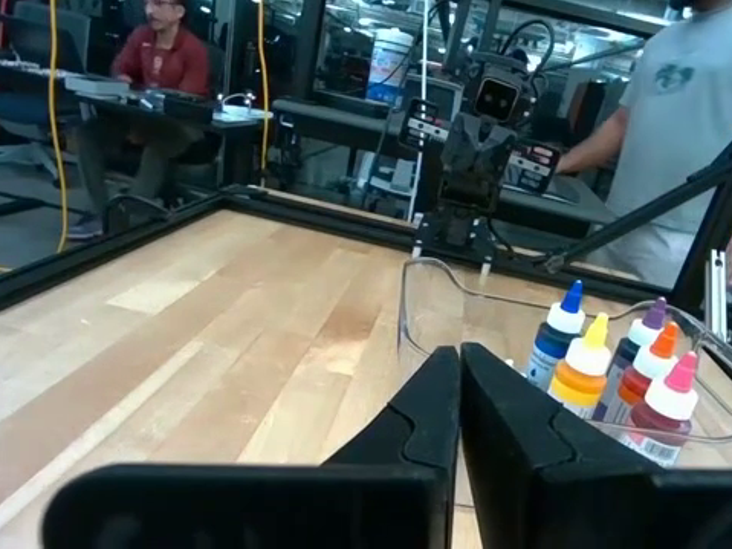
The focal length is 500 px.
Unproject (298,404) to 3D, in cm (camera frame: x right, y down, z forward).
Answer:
(-5.1, 10.0, 38.7)

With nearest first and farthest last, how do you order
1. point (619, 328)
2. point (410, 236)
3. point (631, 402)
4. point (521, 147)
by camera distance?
point (631, 402)
point (521, 147)
point (619, 328)
point (410, 236)

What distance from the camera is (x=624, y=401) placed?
0.351m

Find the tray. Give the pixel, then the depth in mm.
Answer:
(434, 305), 618 mm

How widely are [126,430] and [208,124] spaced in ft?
6.574

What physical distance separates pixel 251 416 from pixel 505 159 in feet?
1.245

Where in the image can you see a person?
(717, 104)

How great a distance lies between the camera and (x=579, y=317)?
38.3 cm

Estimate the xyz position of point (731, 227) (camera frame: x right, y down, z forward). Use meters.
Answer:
(0.567, -0.074, 0.711)

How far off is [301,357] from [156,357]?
0.116m

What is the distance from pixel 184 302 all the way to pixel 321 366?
163mm

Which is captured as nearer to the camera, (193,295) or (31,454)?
(31,454)

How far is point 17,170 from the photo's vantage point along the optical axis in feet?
11.209

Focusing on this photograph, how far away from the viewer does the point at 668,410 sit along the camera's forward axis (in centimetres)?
29.2

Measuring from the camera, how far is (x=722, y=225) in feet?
2.336

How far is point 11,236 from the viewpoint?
2576mm

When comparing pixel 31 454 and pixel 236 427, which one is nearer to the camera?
pixel 31 454

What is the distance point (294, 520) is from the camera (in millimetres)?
36

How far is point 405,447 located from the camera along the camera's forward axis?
0.061 meters
